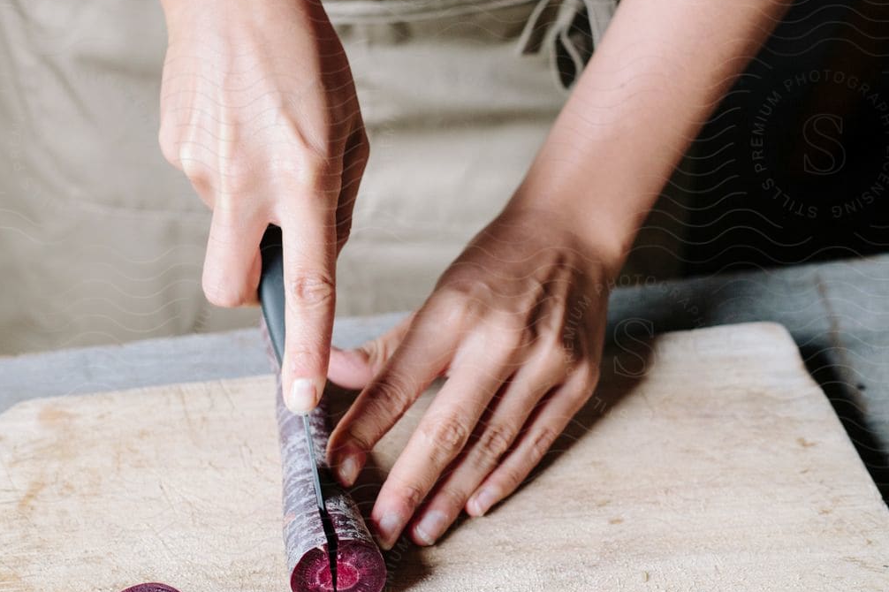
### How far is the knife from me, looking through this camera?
Looks like 77.2 cm.

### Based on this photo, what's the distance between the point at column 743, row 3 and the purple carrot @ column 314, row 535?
The distance is about 34.8 cm.

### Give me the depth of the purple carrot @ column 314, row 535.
73.4 cm, roughly.

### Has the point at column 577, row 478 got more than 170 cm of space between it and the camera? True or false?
False

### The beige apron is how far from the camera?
Approximately 108.0 cm.

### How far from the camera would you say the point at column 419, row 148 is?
The point at column 419, row 148 sits about 108.3 cm away.

